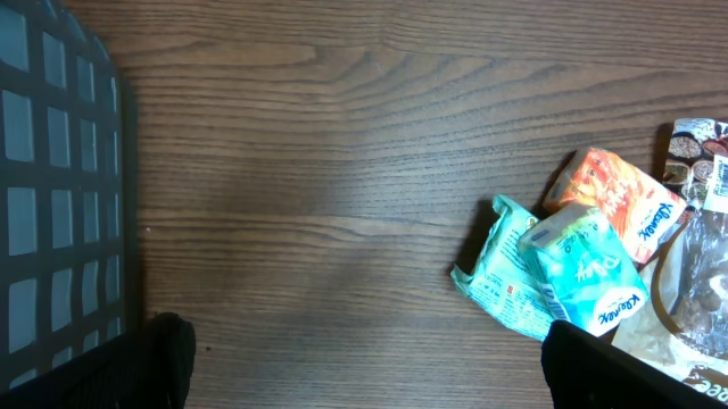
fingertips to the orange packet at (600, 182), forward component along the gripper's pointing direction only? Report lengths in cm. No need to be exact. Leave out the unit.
16
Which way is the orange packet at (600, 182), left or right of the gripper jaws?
right
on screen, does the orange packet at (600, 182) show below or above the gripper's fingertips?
above
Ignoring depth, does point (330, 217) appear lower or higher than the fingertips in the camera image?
higher
